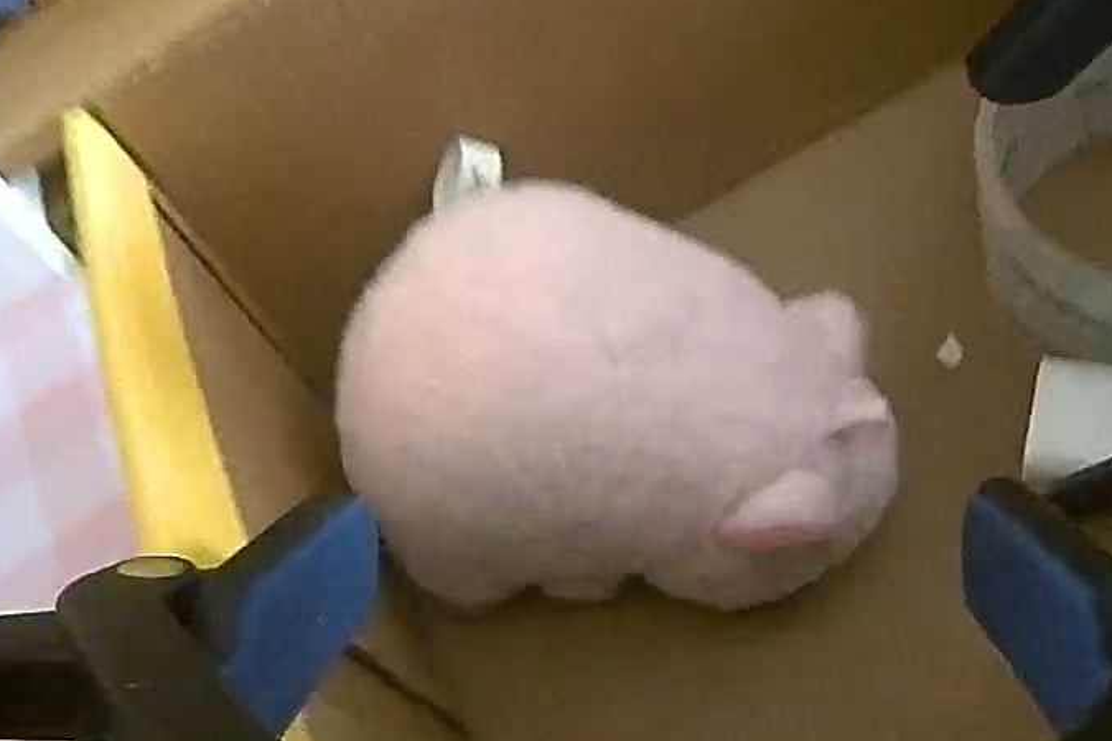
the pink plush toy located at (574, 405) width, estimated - 3.9 in.
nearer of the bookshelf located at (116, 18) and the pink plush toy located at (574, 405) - The pink plush toy.
